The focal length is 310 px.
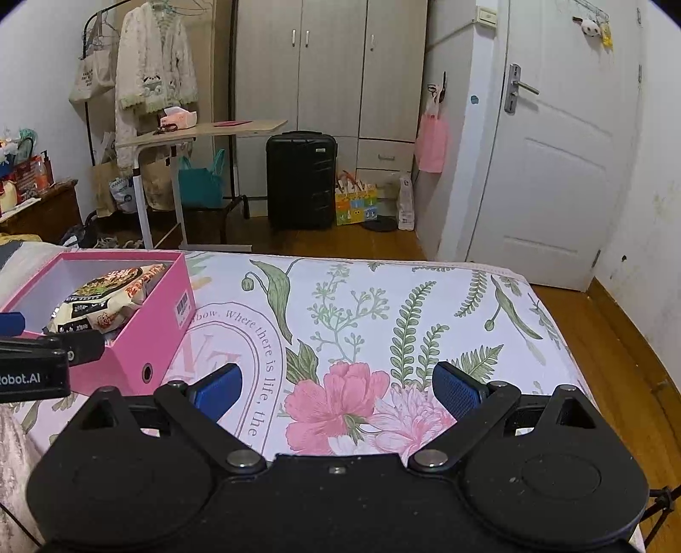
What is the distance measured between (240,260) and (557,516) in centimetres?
63.0

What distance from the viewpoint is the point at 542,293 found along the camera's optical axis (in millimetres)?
1394

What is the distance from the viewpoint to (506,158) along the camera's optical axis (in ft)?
3.625

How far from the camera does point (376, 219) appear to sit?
185.4 cm

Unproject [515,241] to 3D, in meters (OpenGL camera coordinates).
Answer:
(0.852, 0.252, -1.320)

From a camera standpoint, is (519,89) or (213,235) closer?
(519,89)

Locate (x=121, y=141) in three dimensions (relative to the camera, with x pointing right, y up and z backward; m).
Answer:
(-1.010, 0.726, -1.118)

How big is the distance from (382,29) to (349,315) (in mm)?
1696

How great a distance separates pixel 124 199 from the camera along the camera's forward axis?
1.451 m

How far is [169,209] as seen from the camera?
148.3 centimetres

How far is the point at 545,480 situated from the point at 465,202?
1383 millimetres

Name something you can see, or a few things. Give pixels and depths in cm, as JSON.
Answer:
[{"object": "bedspread", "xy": [384, 306], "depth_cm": 49.8}]

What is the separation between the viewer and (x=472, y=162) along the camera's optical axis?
3.751 ft

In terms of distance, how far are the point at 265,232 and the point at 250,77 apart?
88.7 cm

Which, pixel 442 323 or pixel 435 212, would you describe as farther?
pixel 435 212

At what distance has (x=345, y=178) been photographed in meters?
1.765

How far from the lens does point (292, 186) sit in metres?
1.578

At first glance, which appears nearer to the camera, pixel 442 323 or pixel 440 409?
pixel 440 409
